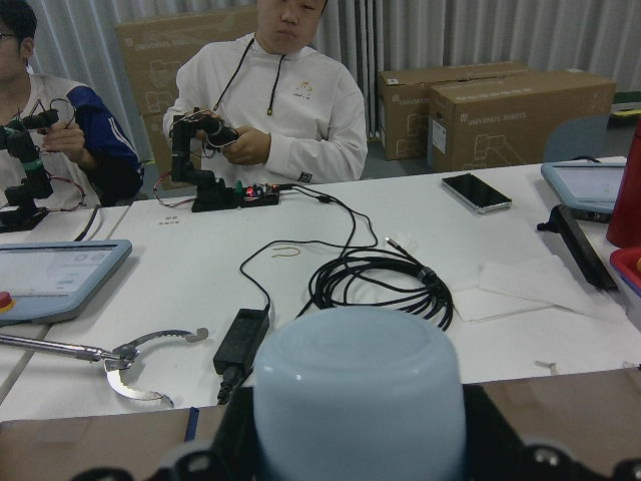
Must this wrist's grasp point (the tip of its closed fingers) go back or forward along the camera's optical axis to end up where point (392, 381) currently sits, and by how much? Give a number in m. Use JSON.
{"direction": "back", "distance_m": 0.053}

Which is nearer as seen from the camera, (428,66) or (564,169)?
(564,169)

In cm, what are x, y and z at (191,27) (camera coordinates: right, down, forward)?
(-70.1, -114.2, 249.5)

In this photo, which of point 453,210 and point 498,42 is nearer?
point 453,210

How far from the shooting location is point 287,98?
1290mm

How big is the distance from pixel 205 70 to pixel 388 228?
2.537 ft

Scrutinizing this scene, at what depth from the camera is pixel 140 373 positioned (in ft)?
2.127

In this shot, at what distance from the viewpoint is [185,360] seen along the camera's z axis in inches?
26.09

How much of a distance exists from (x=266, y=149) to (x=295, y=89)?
0.200 meters

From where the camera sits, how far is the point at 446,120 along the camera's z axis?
2.523 meters

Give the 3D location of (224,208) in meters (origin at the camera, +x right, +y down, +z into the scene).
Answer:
(-0.220, -0.071, 1.046)

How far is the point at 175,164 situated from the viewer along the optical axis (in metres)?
1.037

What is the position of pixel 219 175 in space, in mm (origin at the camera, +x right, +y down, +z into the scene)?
(-286, -180, 1296)

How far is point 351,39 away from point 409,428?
3.186 meters

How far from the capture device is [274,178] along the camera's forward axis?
50.44 inches

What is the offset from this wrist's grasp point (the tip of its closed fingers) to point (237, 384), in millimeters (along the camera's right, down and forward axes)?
(-122, 129, 445)

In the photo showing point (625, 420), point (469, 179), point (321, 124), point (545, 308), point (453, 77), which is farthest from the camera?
point (453, 77)

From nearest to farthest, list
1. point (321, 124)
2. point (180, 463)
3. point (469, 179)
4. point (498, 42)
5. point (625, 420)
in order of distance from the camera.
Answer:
point (180, 463), point (625, 420), point (469, 179), point (321, 124), point (498, 42)

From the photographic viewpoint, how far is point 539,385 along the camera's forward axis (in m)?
0.486

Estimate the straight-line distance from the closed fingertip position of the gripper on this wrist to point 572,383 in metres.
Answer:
0.419

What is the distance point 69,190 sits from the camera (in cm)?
116.8

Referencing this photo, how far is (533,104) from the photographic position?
2.441 meters

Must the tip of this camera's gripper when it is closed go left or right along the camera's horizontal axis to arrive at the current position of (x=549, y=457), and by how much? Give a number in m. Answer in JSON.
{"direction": "right", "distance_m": 0.040}

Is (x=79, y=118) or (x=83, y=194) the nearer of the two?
(x=83, y=194)

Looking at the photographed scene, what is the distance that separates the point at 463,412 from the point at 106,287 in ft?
2.689

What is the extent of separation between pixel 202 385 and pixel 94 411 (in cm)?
13.9

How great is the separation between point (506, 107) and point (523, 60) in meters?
0.949
